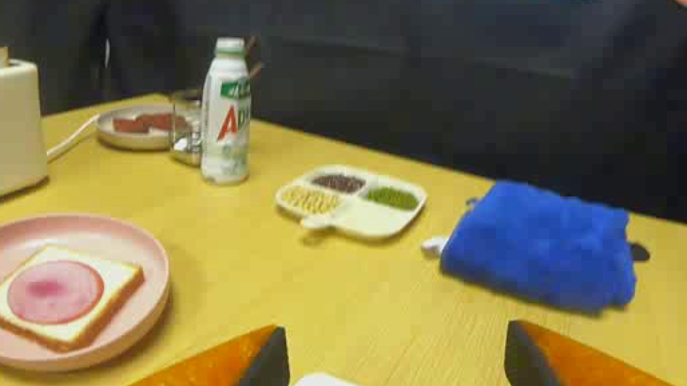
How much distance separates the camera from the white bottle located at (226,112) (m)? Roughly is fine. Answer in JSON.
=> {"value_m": 0.50}
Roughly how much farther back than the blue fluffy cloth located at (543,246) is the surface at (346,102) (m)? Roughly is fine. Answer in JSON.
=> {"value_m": 0.43}
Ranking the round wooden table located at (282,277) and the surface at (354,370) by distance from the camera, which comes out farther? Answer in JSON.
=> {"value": "round wooden table located at (282,277)"}
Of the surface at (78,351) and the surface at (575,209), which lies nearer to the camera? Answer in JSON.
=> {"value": "surface at (78,351)"}
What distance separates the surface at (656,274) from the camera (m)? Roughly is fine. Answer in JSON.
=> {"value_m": 0.40}
